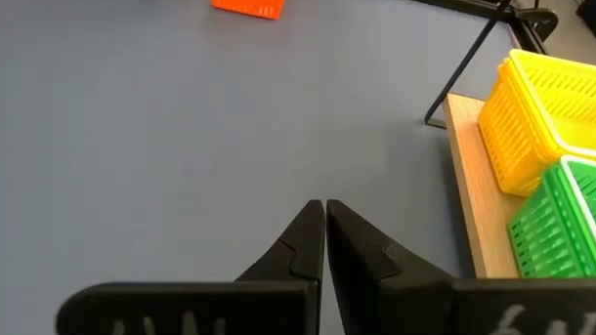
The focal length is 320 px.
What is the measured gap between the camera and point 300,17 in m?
0.452

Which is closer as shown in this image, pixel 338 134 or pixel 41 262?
pixel 41 262

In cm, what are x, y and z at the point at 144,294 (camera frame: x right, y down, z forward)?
(-1.7, 1.4, 3.4)

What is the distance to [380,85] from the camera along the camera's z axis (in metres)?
0.393

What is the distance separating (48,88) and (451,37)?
1.753 ft

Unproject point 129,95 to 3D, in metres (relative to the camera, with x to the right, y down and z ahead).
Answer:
(-0.168, -0.072, 0.316)

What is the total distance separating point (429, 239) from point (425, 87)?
0.709ft

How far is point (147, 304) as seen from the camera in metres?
0.035

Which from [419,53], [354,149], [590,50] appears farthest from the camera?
[590,50]

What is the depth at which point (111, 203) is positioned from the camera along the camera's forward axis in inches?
9.82

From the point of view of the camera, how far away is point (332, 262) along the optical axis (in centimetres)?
9.4

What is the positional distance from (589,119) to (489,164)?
0.412 ft

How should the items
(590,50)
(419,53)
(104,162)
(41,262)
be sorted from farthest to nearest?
(590,50) → (419,53) → (104,162) → (41,262)

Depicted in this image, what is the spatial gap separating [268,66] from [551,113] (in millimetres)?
302

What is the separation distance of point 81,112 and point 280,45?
0.236 m

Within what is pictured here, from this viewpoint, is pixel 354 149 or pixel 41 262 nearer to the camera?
pixel 41 262

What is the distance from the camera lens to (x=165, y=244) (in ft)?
0.781

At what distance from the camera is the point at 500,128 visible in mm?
274

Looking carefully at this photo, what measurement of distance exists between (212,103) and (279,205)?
0.135 m

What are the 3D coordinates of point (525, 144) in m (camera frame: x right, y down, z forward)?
(0.173, -0.018, 0.238)

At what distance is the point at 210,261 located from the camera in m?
0.237

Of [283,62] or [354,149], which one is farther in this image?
[283,62]

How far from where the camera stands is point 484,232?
24.3 cm
